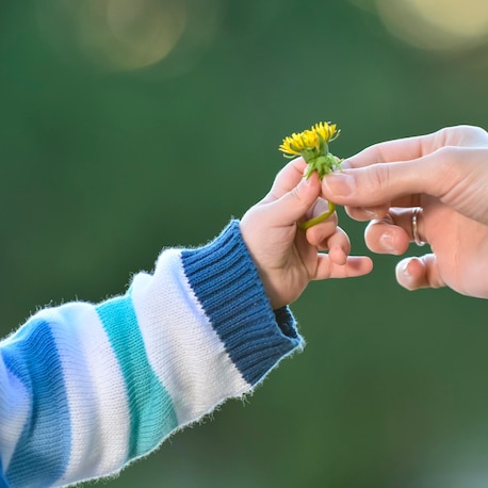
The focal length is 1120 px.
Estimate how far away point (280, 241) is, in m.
0.571
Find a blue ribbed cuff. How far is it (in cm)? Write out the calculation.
Location: (239, 304)
Edge pixels: (207, 244), (273, 366)
Size in the image = sqrt((273 - 207)**2 + (366 - 244)**2) = 139 px
Actual size ~ 7.0 cm
Distance from the camera = focal length * actual size / size in the image = 1120 * 7.0 / 139 = 56.4 cm
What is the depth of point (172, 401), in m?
0.562
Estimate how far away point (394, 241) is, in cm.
60.8
